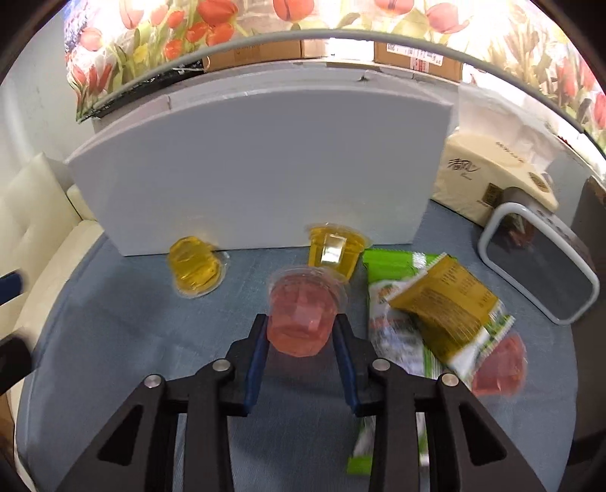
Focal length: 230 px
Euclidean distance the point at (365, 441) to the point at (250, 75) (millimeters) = 366
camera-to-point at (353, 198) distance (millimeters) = 145
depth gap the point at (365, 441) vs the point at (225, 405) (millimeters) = 23
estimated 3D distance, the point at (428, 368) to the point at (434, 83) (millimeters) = 386
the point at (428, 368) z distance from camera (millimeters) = 101
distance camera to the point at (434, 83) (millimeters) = 235
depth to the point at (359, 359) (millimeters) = 81
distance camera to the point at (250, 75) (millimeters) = 221
